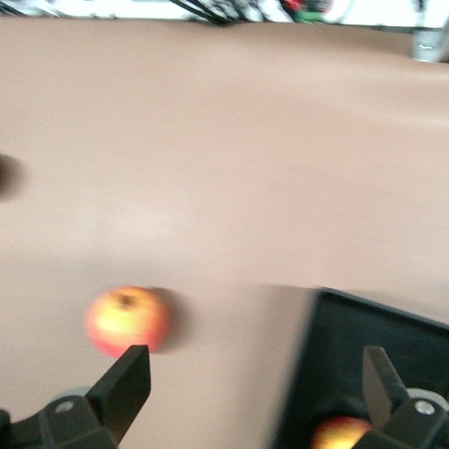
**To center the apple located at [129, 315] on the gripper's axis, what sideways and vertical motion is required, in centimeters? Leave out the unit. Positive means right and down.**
(-14.5, 4.6)

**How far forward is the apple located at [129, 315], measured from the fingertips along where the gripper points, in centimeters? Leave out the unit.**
20.6

